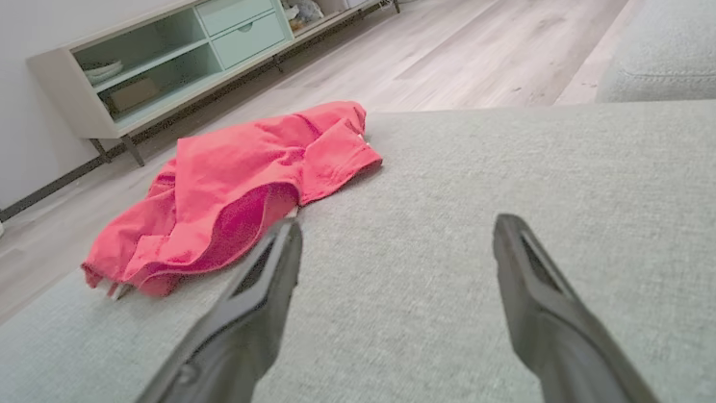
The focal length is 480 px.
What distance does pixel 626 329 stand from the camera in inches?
6.89

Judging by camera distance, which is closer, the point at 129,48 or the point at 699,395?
the point at 699,395

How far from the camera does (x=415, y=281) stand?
245 mm

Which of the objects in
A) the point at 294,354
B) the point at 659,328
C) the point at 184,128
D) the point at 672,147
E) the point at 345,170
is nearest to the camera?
the point at 659,328

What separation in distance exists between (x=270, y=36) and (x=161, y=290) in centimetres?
223.2

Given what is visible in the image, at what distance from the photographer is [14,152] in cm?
192.5

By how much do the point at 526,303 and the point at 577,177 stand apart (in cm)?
21.6

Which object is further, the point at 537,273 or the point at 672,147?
the point at 672,147

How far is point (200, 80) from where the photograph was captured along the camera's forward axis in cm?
218.9

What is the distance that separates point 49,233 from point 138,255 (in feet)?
5.17

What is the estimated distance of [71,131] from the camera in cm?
206.1

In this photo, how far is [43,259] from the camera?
4.872 ft

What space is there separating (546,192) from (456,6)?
272.0 cm

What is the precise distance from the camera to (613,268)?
20.2cm

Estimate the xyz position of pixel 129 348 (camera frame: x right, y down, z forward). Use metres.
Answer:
(-0.138, 0.089, 0.298)

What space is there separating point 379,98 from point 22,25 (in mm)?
1417

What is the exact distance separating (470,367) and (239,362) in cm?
13.7

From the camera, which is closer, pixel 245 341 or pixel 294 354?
pixel 245 341

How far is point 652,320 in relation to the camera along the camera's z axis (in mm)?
174

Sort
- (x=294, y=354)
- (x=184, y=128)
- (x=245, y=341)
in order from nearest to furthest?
(x=245, y=341), (x=294, y=354), (x=184, y=128)

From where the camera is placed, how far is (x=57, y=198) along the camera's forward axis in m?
1.96

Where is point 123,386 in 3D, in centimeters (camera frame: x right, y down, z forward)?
(-12.9, 10.2, 27.1)

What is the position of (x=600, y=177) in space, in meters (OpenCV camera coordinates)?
(0.139, -0.014, 0.262)
